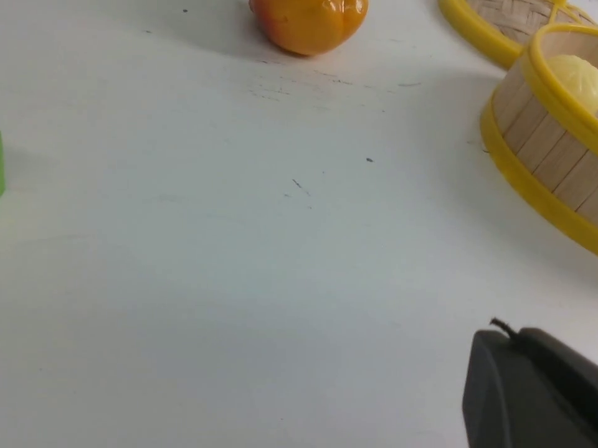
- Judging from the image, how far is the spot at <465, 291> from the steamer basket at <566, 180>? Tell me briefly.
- 4.5 inches or so.
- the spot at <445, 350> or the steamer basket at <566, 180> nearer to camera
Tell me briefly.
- That's the spot at <445, 350>.
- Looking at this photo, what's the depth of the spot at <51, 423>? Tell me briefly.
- Somewhere near 7.4 inches.
